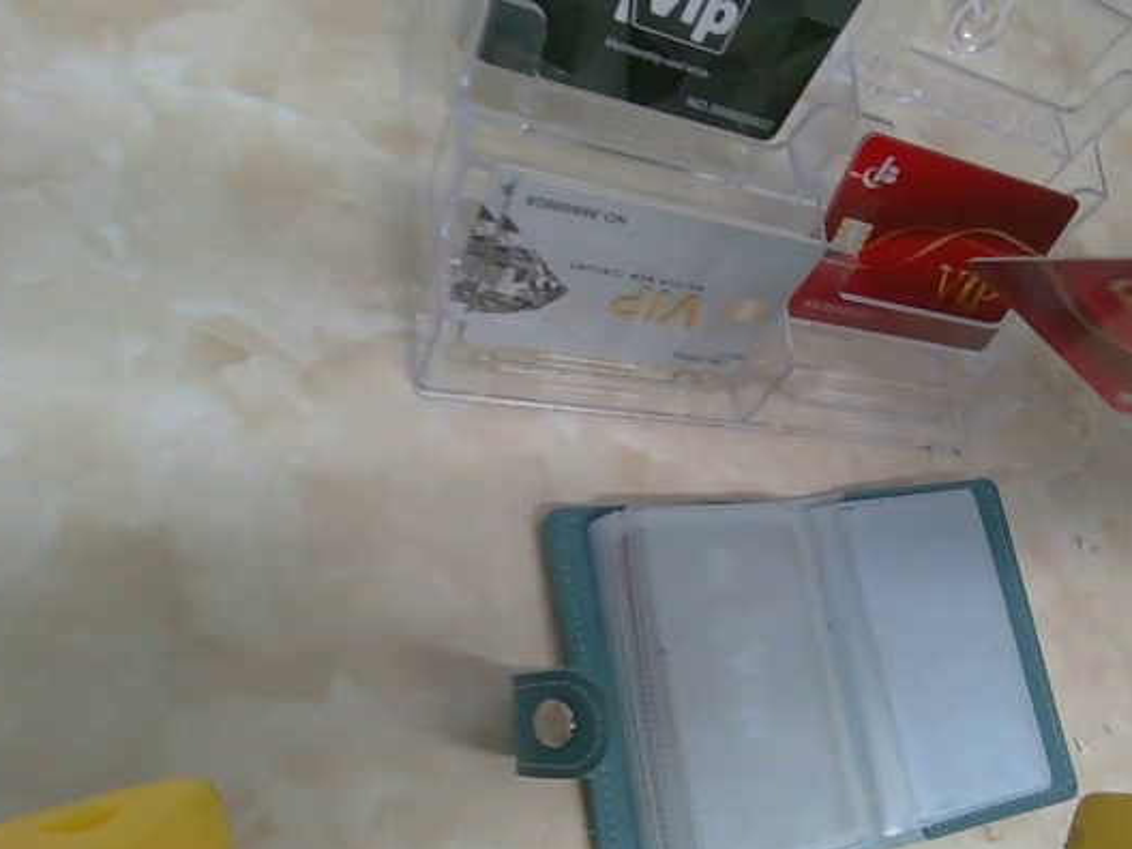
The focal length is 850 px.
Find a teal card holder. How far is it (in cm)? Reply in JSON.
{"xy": [597, 755], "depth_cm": 19.2}
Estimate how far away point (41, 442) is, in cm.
17.5
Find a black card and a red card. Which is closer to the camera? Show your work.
Black card: pixel (730, 65), depth ≈ 21.4 cm
Red card: pixel (916, 213), depth ≈ 23.8 cm
Depths: 21.4 < 23.8
Closer to the camera: black card
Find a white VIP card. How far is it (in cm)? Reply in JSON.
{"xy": [573, 269], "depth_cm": 20.6}
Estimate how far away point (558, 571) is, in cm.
21.2
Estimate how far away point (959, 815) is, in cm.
24.2
